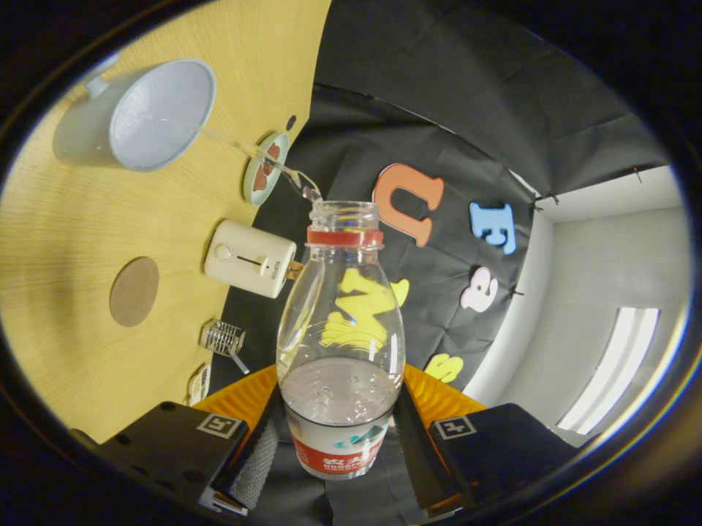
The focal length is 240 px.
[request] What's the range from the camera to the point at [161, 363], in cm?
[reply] Approx. 28.5 cm
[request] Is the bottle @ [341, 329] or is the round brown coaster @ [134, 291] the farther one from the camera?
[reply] The round brown coaster
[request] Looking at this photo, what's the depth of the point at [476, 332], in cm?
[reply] Approx. 114.7 cm
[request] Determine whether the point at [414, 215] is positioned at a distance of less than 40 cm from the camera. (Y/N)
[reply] N
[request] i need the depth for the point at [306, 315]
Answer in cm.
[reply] Approx. 9.1 cm
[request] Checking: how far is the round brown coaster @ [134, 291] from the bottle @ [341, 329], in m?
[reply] Approx. 0.274 m
